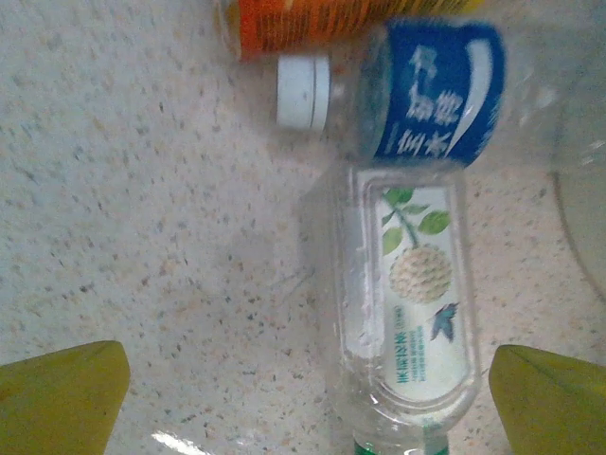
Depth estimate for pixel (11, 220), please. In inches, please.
6.6 in
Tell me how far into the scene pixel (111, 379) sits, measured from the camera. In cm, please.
8.6 cm
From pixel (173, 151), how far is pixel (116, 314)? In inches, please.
3.2 in
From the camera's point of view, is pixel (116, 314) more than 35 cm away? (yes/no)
no
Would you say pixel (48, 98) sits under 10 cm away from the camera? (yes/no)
no
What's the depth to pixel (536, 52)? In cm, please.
21.6 cm
